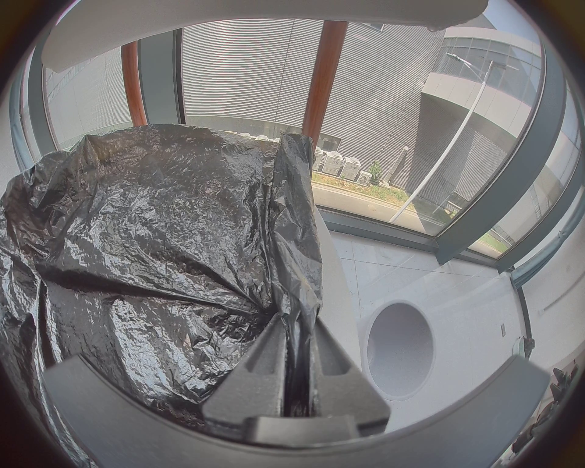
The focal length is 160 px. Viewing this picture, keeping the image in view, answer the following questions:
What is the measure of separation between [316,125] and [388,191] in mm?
593

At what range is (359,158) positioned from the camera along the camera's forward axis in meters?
0.538

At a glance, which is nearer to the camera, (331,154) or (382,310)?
(382,310)

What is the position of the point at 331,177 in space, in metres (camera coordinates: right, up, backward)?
(0.156, 0.233, -0.614)

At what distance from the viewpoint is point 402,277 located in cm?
65.1

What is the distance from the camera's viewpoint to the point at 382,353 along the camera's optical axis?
38.8 centimetres

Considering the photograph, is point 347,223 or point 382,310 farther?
point 347,223

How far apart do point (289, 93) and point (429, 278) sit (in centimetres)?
105.3

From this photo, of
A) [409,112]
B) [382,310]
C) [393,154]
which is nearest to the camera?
[382,310]

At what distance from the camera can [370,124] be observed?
0.434 meters

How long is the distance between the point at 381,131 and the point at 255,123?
436 millimetres

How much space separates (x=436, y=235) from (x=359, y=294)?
2.429ft

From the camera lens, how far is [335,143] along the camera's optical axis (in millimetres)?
508

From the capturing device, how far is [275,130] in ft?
1.606

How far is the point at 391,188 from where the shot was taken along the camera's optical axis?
61.7 centimetres

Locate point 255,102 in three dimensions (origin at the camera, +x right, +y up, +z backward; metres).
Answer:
(-0.122, 0.428, -0.414)

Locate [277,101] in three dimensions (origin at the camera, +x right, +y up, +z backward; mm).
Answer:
(-50, 424, -410)

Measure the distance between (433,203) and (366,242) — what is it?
0.417 m

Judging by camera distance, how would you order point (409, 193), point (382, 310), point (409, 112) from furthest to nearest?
point (409, 193) → point (409, 112) → point (382, 310)

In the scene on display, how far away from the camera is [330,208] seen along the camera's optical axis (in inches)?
28.94

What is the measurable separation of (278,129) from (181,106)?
1.198 feet

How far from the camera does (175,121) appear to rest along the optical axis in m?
0.400

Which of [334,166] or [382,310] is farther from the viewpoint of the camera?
[334,166]
